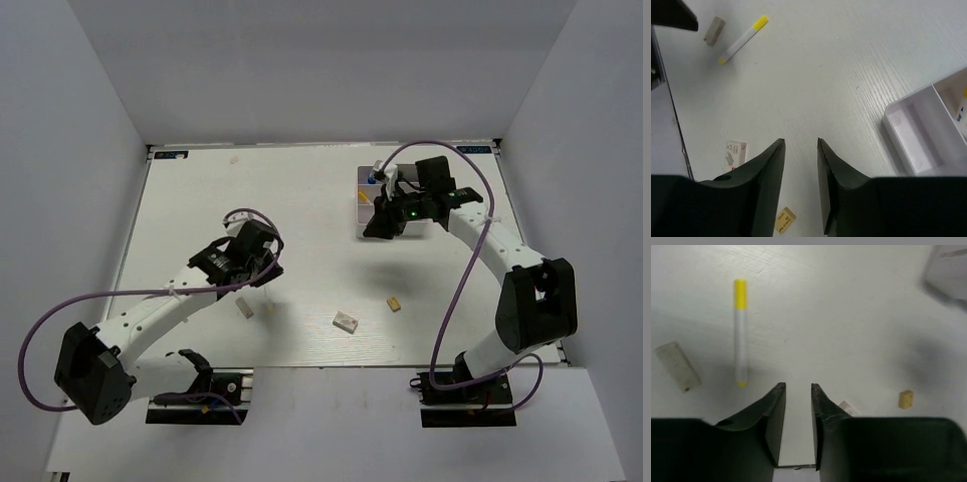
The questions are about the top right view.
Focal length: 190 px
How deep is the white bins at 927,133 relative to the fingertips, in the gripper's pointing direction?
69 mm
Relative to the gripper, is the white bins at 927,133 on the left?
no
